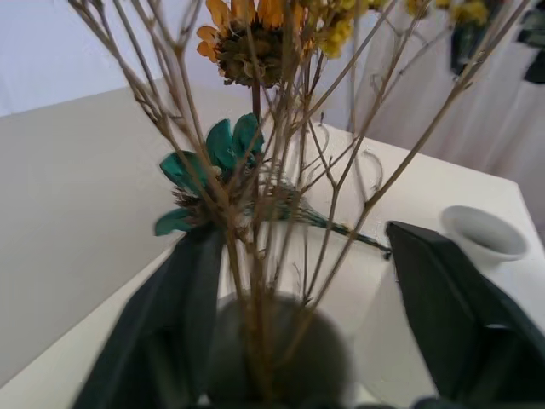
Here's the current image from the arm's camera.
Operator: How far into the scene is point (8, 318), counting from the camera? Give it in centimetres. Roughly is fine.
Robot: 26 cm
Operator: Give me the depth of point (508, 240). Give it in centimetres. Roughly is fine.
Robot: 21 cm
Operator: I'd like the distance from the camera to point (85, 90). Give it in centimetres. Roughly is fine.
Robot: 65 cm
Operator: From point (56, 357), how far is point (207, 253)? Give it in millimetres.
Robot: 238 mm
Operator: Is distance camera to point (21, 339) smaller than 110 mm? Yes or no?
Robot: no
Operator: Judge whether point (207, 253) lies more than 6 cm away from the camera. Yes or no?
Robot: yes
